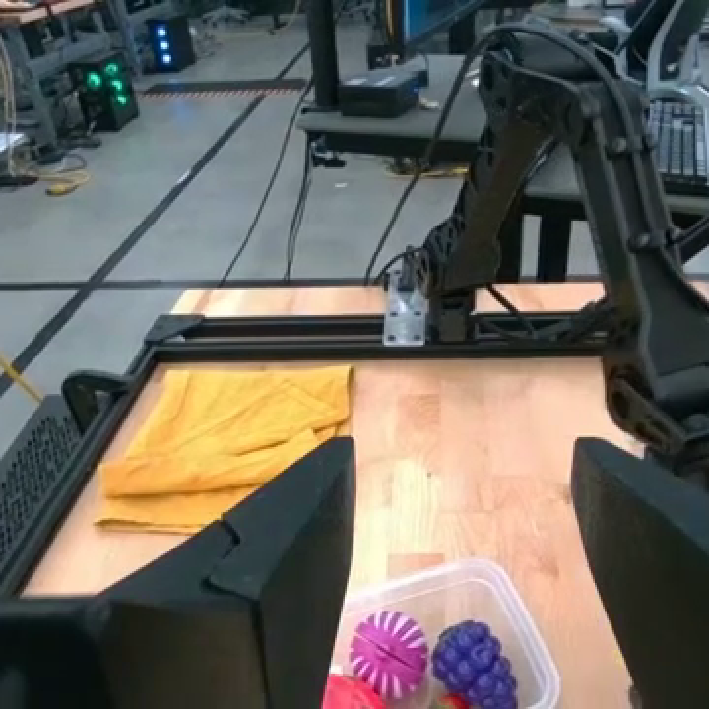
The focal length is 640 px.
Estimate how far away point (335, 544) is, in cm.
8.8
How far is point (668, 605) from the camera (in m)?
0.075
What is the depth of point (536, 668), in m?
0.408
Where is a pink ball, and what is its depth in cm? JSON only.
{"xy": [390, 641], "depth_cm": 42.9}
